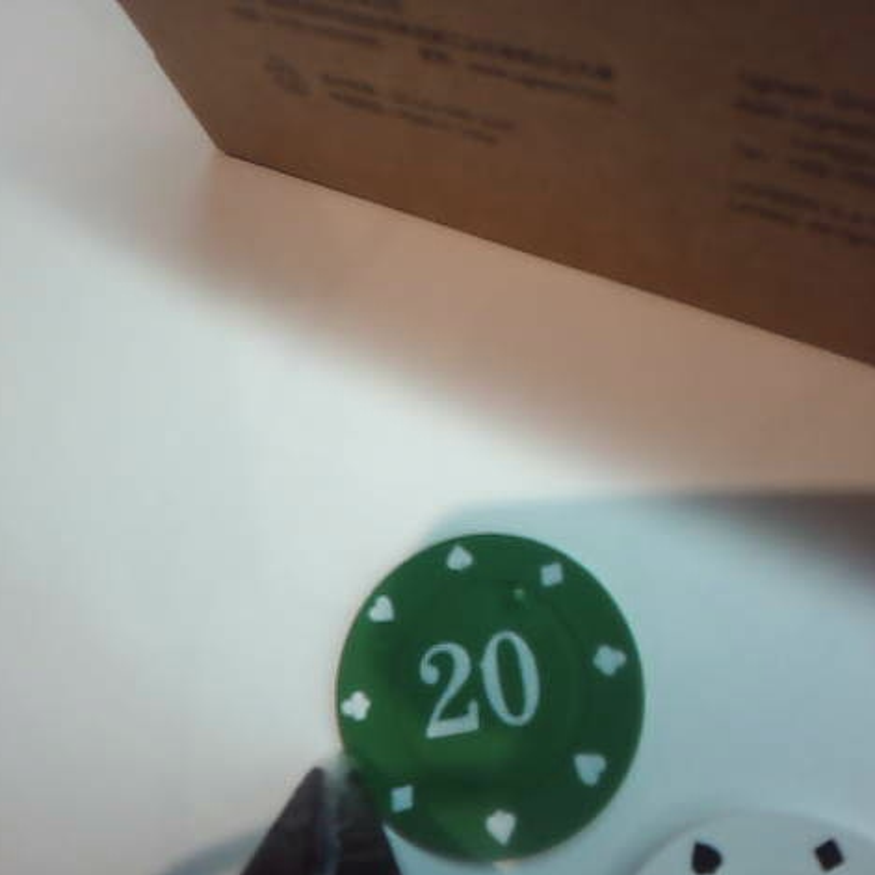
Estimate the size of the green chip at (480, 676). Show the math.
Physical size ≈ 3.9 cm
Endpoints: (415, 555), (566, 836)
Apparent size = √((566 − 415)² + (836 − 555)²) = 319 px
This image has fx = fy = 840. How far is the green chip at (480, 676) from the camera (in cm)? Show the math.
Distance = focal length × physical size / apparent size = 840 × 3.9 / 319 = 10.3 cm
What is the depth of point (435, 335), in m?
0.13
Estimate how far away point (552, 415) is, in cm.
11.7
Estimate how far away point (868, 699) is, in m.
0.09
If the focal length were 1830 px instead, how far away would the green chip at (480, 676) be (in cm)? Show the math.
Distance = focal length × physical size / apparent size = 1830 × 3.9 / 319 = 22.4 cm
